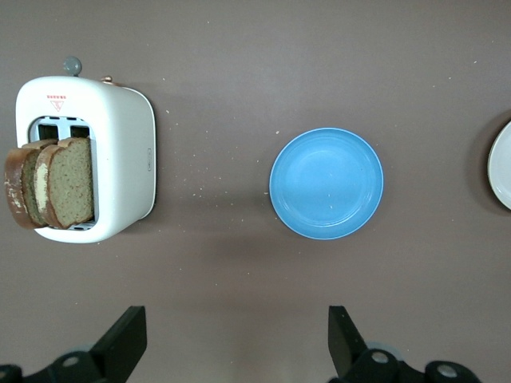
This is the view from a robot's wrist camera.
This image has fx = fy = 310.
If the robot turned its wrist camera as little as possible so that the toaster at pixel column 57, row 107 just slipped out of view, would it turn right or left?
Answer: right
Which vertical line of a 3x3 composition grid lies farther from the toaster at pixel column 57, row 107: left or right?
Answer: right
